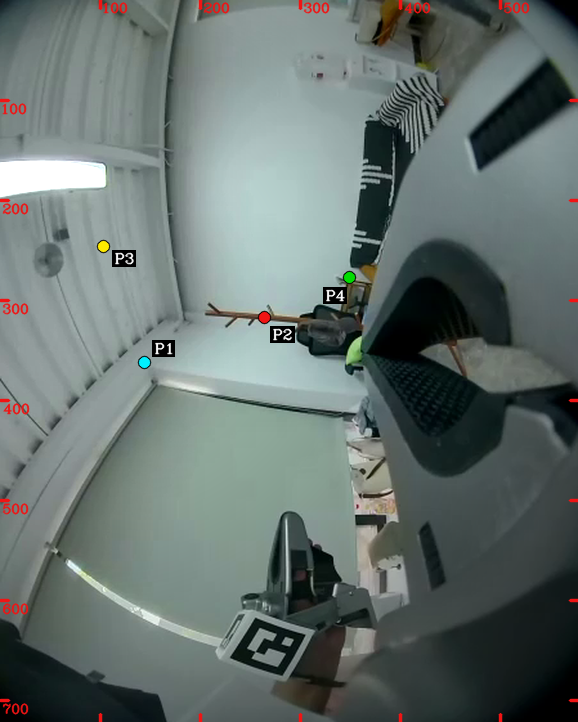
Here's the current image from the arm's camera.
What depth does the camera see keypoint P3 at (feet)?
4.1 feet

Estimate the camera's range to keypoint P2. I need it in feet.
3.8 feet

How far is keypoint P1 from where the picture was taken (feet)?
6.3 feet

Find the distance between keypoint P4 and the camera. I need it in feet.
7.5 feet

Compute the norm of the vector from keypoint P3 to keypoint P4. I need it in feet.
9.2 feet

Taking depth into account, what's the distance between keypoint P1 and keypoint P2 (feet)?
5.7 feet

